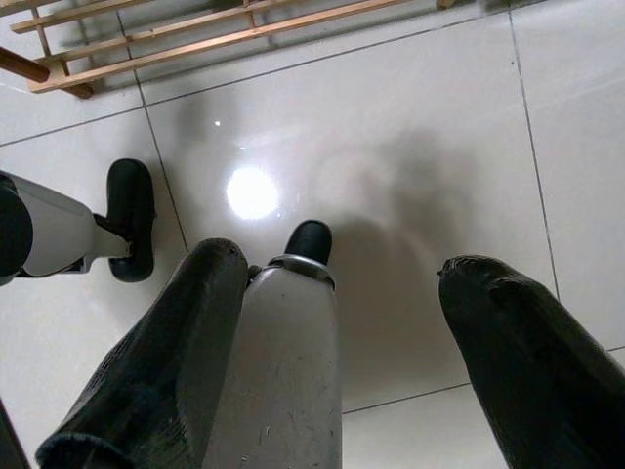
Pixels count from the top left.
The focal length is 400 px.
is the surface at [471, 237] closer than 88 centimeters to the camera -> Yes
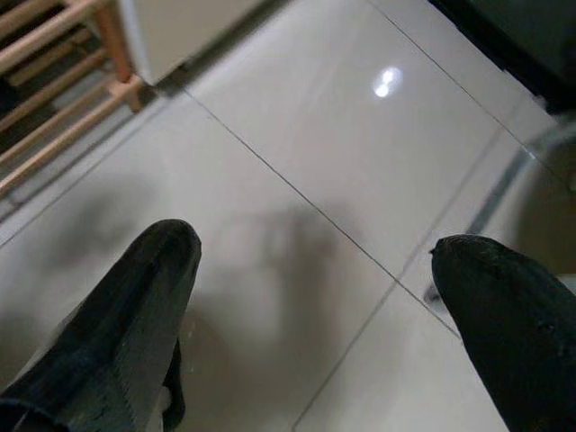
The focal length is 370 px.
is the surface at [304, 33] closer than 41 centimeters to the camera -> No
